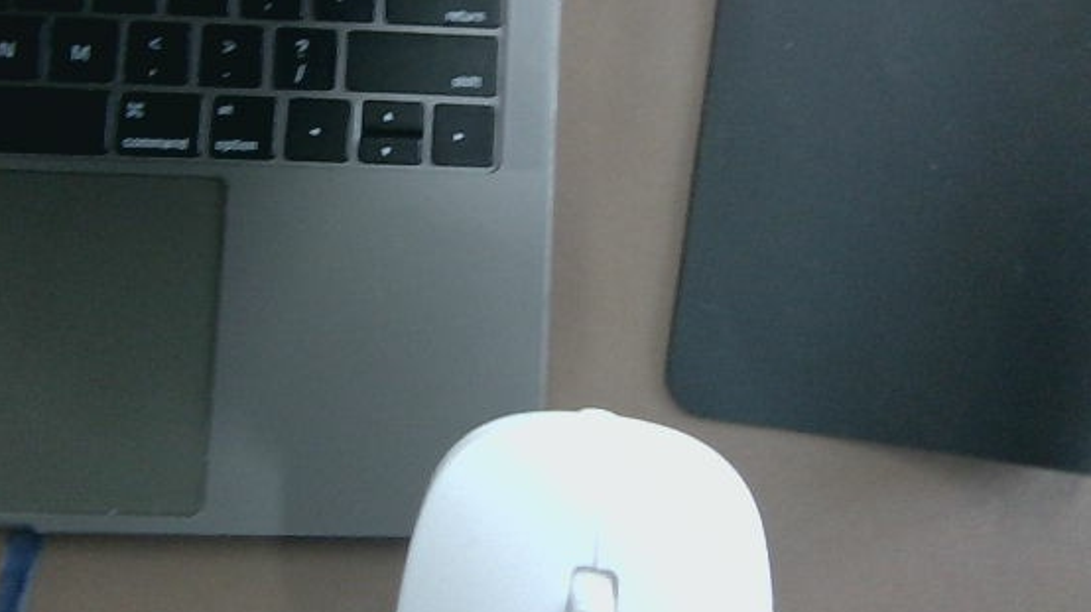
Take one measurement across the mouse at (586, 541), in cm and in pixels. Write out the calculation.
True size ≈ 5.3 cm
Opposite edges: (410, 541), (765, 541)
Size in pixels = 765 - 410 = 355 px
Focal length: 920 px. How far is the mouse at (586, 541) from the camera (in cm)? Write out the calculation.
Depth = focal length × true size / size in pixels = 920 × 5.3 / 355 = 13.7 cm
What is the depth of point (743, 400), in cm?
24.7
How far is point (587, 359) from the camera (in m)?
0.248
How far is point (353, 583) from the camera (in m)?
0.239
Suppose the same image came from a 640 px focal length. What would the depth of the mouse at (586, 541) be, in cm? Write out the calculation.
Depth = focal length × true size / size in pixels = 640 × 5.3 / 355 = 9.6 cm
